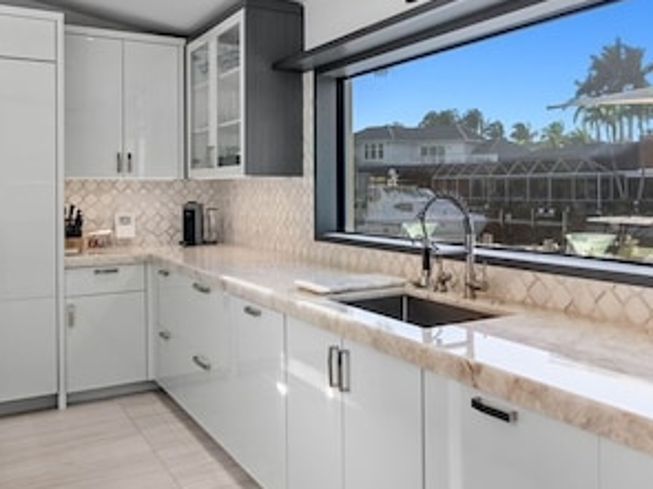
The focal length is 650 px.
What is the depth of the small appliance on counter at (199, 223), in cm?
466.4
